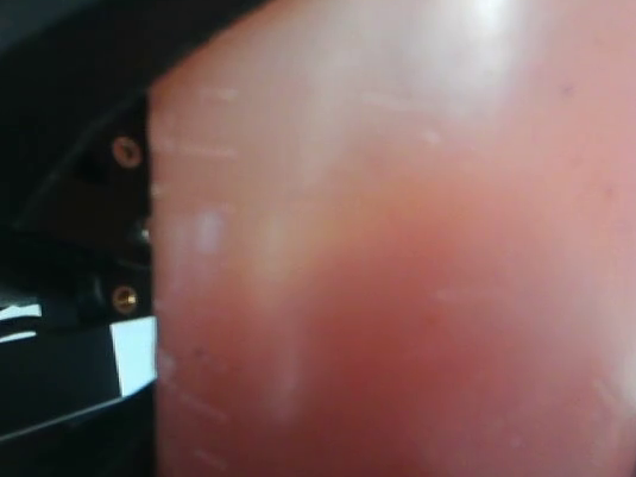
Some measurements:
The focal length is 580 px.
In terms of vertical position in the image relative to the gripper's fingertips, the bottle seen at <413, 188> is further up.
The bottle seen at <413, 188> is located 6.8 cm from the end effector's fingertips.
